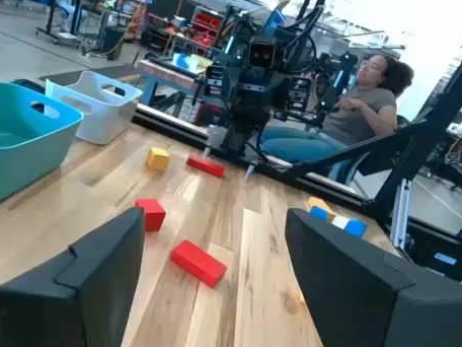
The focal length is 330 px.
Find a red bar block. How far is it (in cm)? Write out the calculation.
Pixel: (204, 164)
Edges: (189, 159), (223, 172)
Span in the image = sqrt((223 - 189)^2 + (172 - 159)^2) = 36 px
True span: about 7.2 cm
Depth = focal length * true span / span in the image = 330 * 7.2 / 36 = 66.0 cm
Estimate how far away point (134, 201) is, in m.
0.461
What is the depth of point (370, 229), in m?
0.677
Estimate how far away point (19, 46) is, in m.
4.232
